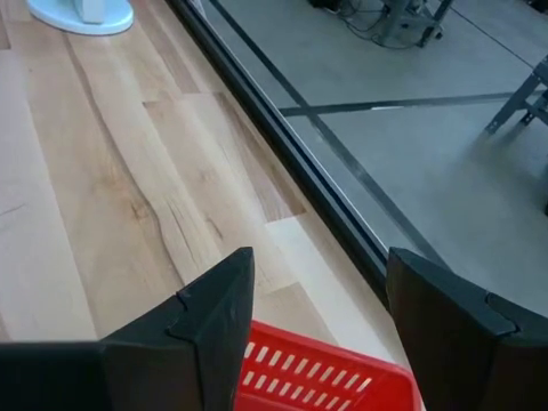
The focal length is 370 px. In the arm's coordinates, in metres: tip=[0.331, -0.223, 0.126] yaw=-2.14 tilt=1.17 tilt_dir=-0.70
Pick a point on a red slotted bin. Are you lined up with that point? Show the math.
Red slotted bin: pixel (306, 371)
Spot straight below the gripper: (238, 409)
Error right in the picture ≈ 0.026 m
Error up in the picture ≈ 0.009 m
Picture right, in the arm's axes = (cos(yaw), sin(yaw)) = (cos(-2.14), sin(-2.14)) = (-0.539, -0.842)
Picture up, in the arm's axes = (-sin(yaw), cos(yaw)) = (0.842, -0.539)
Move = error right · picture right + error up · picture up = 0.026 · (-0.539, -0.842) + 0.009 · (0.842, -0.539) = (-0.006, -0.027) m
Target = tip + move = (0.331, -0.223) + (-0.006, -0.027) = (0.325, -0.250) m
Distance to move = √((-0.006)² + (-0.027)²) = 0.028 m
Lined up (within 0.02 m)? 0.028 ≥ 0.02, so no
